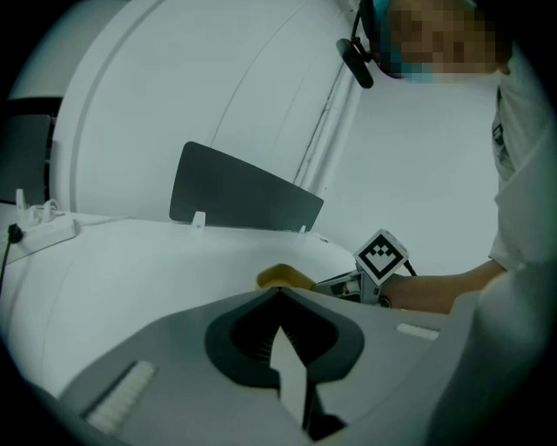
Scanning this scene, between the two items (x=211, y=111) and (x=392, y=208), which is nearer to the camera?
(x=211, y=111)

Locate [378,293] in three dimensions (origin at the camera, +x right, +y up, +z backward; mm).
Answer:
(158, -114, -164)

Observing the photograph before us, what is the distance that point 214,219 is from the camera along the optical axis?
431 mm

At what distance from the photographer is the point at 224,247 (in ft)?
1.207

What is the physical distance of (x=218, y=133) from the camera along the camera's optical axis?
40.8 cm

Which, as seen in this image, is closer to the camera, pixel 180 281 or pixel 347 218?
pixel 180 281

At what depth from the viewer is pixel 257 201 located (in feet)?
1.700

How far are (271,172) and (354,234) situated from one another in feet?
2.438

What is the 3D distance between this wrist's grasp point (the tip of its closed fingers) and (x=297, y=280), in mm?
204

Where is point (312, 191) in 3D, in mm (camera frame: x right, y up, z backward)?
(247, 224, -913)

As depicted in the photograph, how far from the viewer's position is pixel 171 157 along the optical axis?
1.122 feet

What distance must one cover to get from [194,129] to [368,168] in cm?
107.7

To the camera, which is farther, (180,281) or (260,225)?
(260,225)

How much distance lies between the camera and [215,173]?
365 mm

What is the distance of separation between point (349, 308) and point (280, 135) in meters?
0.707

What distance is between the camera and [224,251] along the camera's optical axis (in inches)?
13.89

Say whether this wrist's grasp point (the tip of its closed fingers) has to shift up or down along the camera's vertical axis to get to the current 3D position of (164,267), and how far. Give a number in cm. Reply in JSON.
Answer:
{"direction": "down", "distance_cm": 3.8}

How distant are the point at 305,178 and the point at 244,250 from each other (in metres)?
0.536

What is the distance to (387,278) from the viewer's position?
0.537 feet

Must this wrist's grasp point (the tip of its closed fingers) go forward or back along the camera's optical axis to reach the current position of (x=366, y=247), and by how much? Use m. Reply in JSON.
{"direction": "forward", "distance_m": 0.074}

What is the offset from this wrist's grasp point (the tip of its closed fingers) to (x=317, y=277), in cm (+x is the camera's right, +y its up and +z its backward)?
(12.3, -13.4, -30.7)

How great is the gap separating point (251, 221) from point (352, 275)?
431mm

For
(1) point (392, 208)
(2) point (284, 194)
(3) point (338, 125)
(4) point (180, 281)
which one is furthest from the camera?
(3) point (338, 125)

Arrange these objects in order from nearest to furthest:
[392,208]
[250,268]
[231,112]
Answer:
[250,268] → [231,112] → [392,208]

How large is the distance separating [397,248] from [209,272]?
351 millimetres

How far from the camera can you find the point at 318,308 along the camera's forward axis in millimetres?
68

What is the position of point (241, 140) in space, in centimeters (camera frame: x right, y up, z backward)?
(-15.1, 33.5, -47.8)
